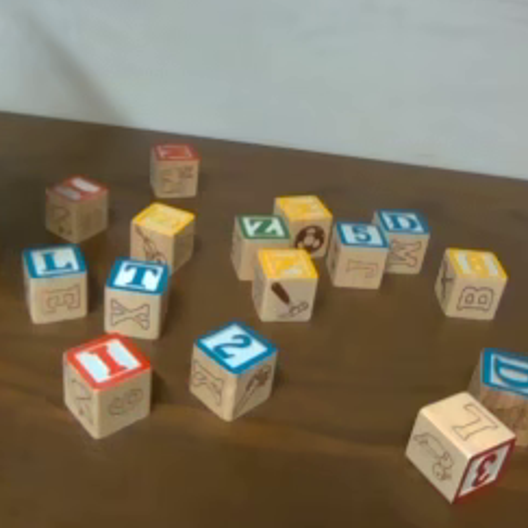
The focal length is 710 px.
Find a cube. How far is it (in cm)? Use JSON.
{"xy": [463, 440], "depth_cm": 29.8}
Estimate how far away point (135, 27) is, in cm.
58.1
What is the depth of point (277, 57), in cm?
58.0
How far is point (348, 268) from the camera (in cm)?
43.5
